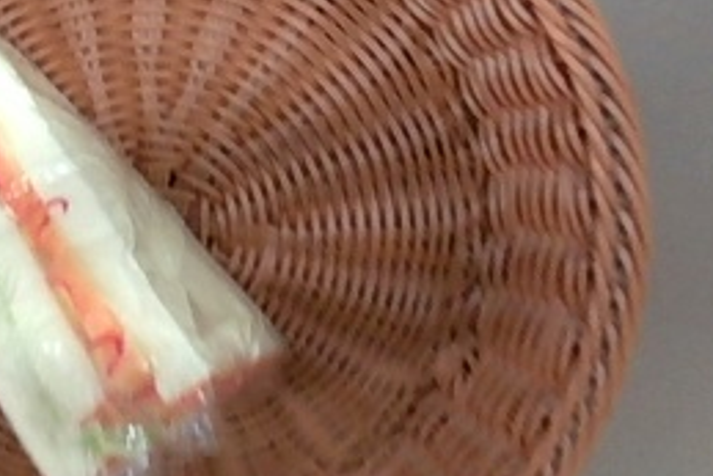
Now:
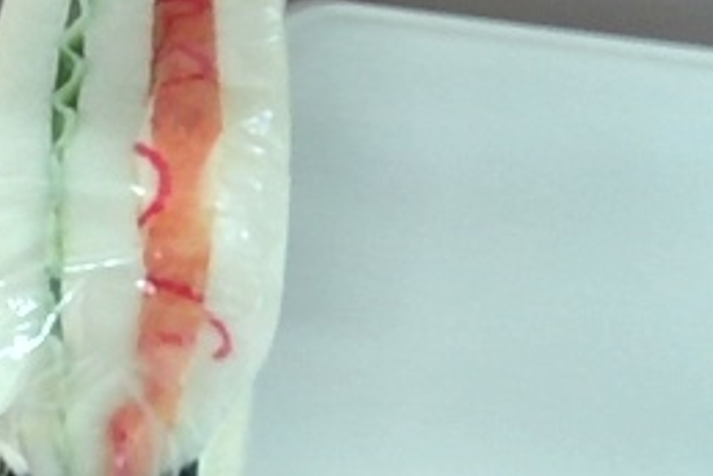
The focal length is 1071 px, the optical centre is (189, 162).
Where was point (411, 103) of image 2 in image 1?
out of view
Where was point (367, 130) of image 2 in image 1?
out of view
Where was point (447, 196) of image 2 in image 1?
out of view
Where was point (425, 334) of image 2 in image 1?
out of view
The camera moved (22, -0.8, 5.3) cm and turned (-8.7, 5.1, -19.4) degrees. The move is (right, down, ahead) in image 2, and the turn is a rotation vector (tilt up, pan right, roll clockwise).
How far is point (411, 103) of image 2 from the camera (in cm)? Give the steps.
In image 1: out of view, so can't triangulate
Depth by eye: about 31.3 cm
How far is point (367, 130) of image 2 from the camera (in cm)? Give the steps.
In image 1: out of view, so can't triangulate
Depth by eye: about 31.6 cm
